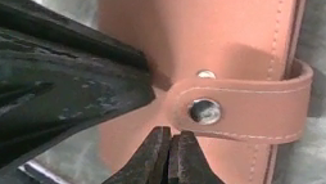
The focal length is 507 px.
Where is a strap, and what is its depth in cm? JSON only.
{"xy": [267, 110], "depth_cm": 14.9}
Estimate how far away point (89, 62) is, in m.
0.154
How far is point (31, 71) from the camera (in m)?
0.146
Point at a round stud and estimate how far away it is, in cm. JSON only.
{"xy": [208, 111], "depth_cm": 15.7}
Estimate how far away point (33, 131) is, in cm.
16.6
